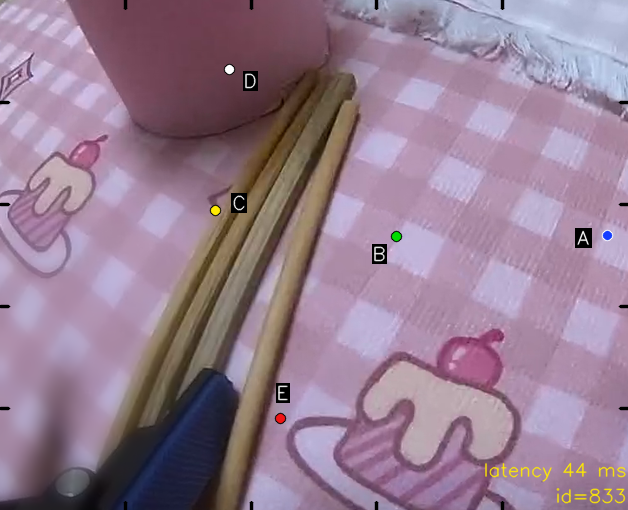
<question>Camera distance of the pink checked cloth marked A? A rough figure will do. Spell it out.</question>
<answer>twelve centimetres</answer>
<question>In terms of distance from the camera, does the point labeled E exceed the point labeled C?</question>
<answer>no</answer>
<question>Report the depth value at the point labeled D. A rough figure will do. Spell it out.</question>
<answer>fourteen centimetres</answer>
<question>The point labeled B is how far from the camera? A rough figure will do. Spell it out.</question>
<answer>thirteen centimetres</answer>
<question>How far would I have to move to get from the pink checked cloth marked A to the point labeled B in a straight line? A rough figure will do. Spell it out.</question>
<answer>six centimetres</answer>
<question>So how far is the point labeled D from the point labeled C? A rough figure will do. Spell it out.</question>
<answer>four centimetres</answer>
